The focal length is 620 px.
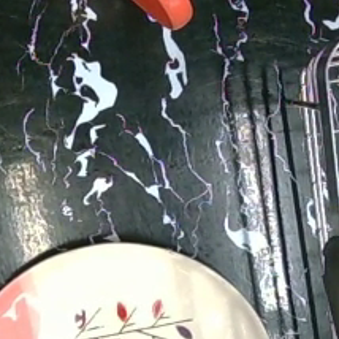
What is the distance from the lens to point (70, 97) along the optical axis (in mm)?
386

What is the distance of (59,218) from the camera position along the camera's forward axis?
0.393 meters

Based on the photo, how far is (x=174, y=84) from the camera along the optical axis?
39.2 centimetres

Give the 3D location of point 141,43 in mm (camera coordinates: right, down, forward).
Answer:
(-18, -79, 387)

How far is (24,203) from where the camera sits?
1.278 feet

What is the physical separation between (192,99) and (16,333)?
186 mm

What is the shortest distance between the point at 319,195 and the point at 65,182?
155 mm

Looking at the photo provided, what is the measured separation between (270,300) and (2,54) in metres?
0.234

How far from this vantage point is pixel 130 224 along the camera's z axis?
39.8cm

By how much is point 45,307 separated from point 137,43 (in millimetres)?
176

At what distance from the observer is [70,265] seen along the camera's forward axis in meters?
0.387

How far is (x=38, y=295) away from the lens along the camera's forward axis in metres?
0.388

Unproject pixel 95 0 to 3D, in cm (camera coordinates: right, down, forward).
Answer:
(-4.6, -10.5, 38.1)

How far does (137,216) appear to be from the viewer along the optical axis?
39.8cm

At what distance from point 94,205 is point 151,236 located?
0.138 ft

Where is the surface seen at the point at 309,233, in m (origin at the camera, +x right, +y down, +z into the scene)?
(0.092, 0.042, 0.410)

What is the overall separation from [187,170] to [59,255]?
0.097 meters

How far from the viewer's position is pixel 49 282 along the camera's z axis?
1.272 feet
